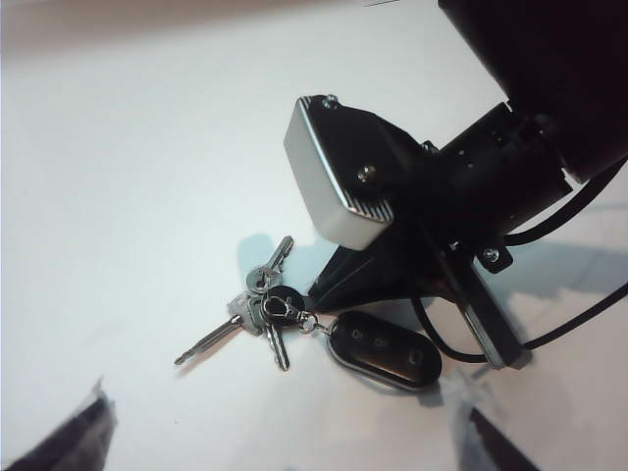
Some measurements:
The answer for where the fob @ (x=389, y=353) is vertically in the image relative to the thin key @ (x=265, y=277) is down.
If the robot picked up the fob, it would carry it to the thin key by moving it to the left in the frame.
